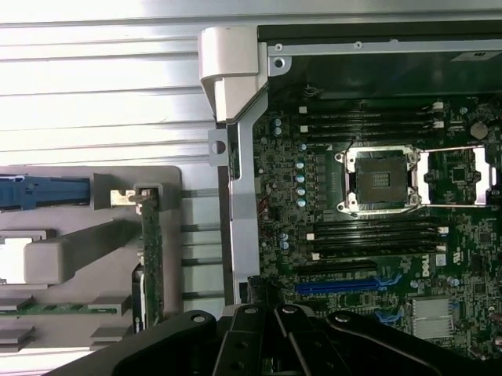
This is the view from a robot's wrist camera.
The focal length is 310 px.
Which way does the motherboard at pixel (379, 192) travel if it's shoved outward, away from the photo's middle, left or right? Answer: Right.
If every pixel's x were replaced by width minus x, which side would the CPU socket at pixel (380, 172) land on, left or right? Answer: Left.
